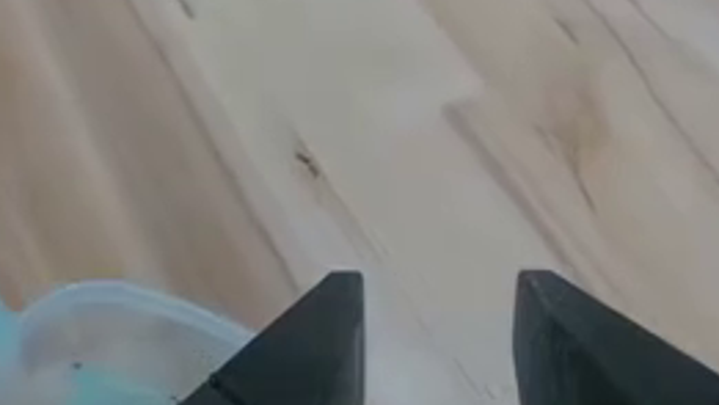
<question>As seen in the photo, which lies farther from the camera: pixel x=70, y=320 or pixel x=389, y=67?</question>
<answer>pixel x=389, y=67</answer>
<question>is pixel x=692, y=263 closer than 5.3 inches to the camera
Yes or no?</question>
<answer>no</answer>
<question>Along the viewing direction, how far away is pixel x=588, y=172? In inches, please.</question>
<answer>12.1</answer>
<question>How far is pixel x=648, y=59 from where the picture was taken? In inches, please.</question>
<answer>13.3</answer>
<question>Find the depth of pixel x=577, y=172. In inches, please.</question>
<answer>12.0</answer>
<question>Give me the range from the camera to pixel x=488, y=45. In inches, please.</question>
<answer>13.0</answer>
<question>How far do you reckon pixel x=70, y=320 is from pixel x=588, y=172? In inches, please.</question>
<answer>6.8</answer>
